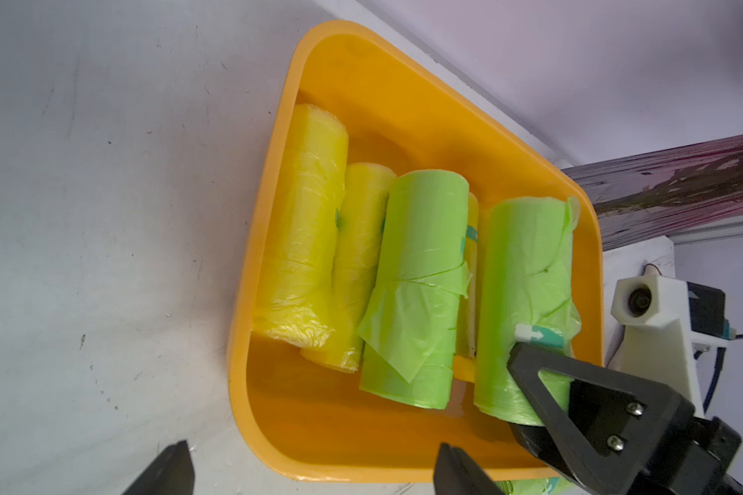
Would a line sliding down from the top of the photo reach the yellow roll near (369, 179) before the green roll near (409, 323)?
Yes

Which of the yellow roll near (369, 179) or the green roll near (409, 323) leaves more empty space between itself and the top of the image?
The green roll

